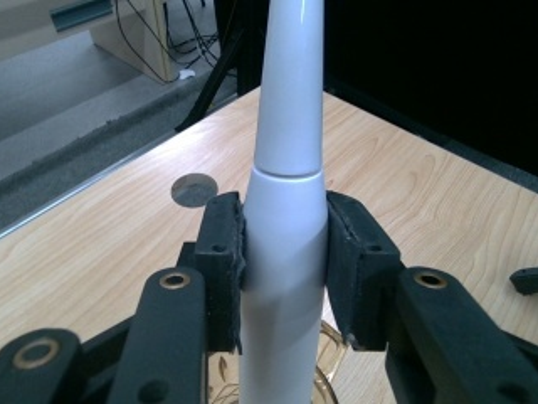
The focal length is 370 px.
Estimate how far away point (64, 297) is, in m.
0.306
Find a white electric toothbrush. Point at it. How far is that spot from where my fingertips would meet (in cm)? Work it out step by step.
Where the fingertips would meet: at (275, 226), depth ≈ 11.4 cm
White electric toothbrush: at (284, 204), depth ≈ 8.7 cm
Ahead = object depth - fingertip depth = 8.7 - 11.4 = -2.7 cm
Right of the fingertips ≈ 0.0 cm
Down from the fingertips ≈ -0.7 cm
Distance = √(ahead² + right² + down²) = √((-2.7)² + 0.0² + (-0.7)²) = 2.8 cm
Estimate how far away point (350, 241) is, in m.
0.080
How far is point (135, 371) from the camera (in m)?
0.051
